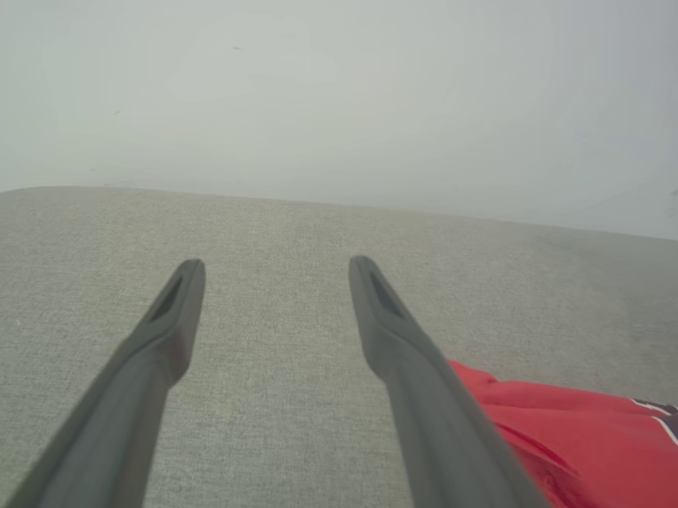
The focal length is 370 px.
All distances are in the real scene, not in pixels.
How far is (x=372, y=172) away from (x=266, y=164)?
0.196m

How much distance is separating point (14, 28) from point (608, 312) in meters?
0.885

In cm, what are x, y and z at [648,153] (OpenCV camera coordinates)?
(55.7, -18.3, 70.5)

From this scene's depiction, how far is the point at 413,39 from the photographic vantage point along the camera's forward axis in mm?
568

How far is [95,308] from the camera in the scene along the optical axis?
264 mm

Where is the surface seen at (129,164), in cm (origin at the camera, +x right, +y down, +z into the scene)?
(-39.6, -17.1, 64.3)

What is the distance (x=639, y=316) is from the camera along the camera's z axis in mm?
369

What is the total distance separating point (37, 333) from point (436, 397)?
11.33 inches

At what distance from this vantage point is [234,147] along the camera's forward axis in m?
0.637

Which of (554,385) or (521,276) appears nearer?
(554,385)

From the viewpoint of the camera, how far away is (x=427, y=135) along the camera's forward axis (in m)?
0.654

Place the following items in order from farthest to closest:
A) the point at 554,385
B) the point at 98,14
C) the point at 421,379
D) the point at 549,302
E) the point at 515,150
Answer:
the point at 515,150, the point at 98,14, the point at 549,302, the point at 554,385, the point at 421,379

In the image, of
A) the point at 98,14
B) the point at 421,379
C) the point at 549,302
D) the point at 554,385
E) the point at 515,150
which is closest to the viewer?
the point at 421,379

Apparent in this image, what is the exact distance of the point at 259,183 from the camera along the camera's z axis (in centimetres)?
67.8

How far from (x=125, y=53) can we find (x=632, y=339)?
2.440ft

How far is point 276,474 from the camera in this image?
0.198m

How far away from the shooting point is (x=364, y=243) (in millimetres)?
404

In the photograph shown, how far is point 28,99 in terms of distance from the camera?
1.838ft

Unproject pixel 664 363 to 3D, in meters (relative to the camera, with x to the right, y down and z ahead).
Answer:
(0.261, 0.088, 0.320)

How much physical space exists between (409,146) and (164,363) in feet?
2.126

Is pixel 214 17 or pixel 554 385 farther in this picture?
pixel 214 17

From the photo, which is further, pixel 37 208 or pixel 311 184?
pixel 311 184

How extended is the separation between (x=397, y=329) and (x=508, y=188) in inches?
28.50
